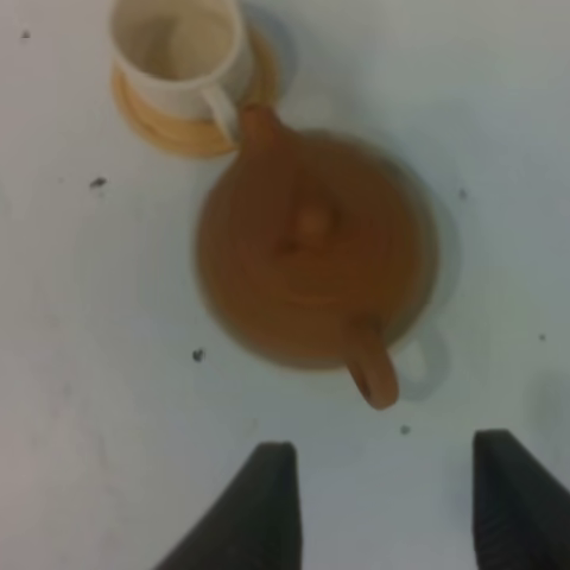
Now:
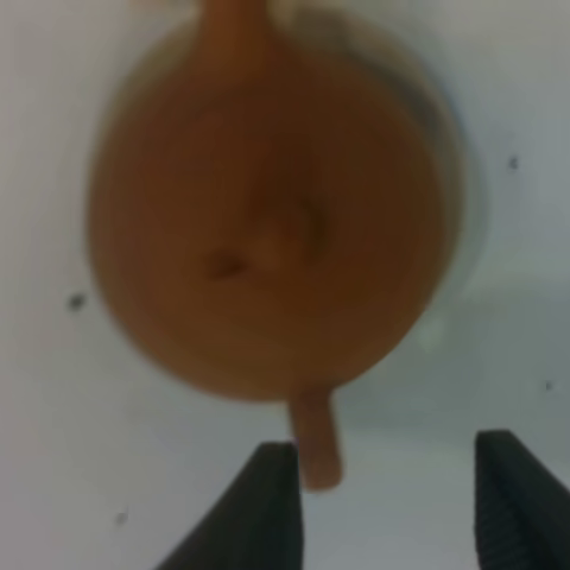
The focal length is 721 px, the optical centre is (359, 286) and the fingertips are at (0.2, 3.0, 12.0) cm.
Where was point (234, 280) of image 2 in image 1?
[293, 256]
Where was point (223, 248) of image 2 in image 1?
[282, 238]
